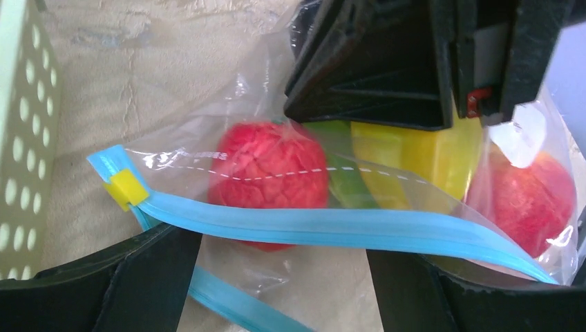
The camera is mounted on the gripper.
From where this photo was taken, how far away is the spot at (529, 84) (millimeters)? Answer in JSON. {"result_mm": 89}
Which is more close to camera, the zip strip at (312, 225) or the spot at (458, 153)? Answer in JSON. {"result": "zip strip at (312, 225)"}
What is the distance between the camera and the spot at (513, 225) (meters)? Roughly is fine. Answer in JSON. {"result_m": 0.15}
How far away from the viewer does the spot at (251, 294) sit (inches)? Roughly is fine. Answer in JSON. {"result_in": 7}
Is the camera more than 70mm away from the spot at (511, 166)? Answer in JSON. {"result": true}
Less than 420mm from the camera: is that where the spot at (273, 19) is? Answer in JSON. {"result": true}
